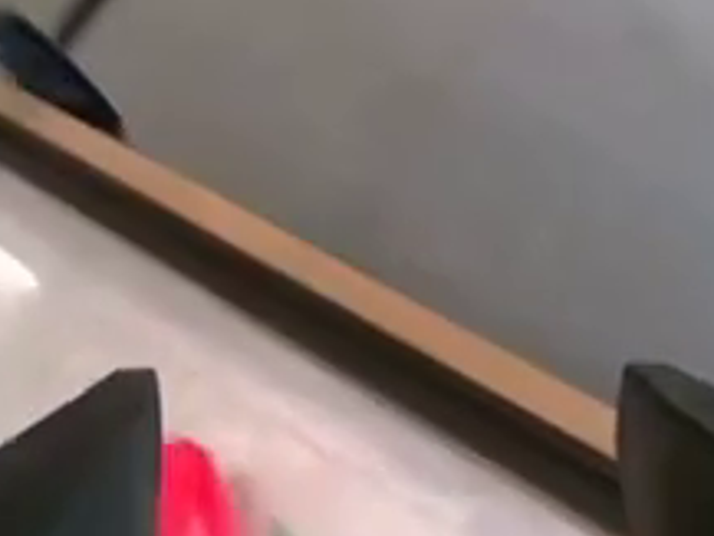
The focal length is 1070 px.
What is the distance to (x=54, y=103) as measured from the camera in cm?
57.3

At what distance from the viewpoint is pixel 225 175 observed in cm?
154.8

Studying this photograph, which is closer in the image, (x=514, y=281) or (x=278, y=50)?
(x=514, y=281)

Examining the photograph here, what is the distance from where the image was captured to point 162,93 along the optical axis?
1.660m

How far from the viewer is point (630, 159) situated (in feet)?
4.362

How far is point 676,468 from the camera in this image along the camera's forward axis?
0.095m

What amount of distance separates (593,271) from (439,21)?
458mm

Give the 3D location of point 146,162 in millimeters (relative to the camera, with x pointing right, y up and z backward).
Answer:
(-100, 50, -497)

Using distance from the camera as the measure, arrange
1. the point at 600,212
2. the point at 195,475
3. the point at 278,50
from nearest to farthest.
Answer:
1. the point at 195,475
2. the point at 600,212
3. the point at 278,50

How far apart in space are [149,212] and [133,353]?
0.224ft

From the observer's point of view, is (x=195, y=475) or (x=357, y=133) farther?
(x=357, y=133)

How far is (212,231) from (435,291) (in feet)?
2.963

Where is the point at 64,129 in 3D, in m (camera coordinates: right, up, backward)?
(-0.147, 0.069, -0.523)

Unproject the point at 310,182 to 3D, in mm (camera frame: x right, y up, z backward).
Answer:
(-67, 120, -1486)

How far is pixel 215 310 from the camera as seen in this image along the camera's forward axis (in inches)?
18.07

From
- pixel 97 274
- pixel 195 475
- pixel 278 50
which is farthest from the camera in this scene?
pixel 278 50

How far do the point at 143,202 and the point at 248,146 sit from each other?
108.2cm

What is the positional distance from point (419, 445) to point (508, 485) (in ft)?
0.120

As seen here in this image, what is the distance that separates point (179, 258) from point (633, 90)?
3.313ft

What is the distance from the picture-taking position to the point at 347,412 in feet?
1.379

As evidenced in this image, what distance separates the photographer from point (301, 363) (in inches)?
17.16

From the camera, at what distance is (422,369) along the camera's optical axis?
410mm
